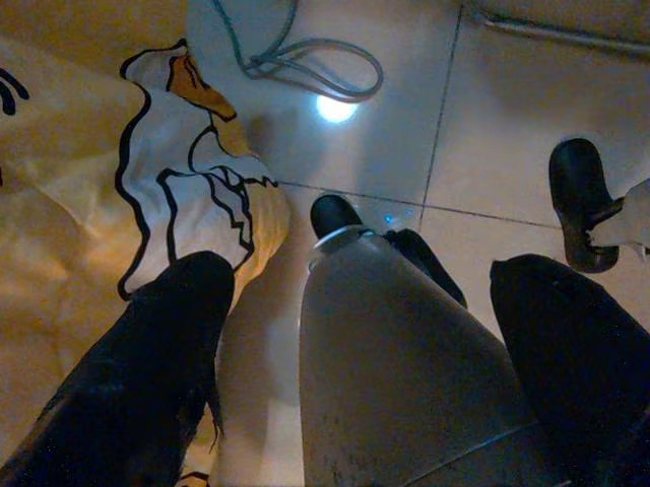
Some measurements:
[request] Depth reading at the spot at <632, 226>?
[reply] 47.7 centimetres
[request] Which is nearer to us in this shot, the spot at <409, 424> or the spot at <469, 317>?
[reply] the spot at <409, 424>
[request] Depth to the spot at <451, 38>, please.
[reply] 55.2 centimetres
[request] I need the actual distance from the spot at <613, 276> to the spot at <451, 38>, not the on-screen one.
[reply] 44.0 centimetres
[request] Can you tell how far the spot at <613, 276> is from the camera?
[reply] 64.1 centimetres
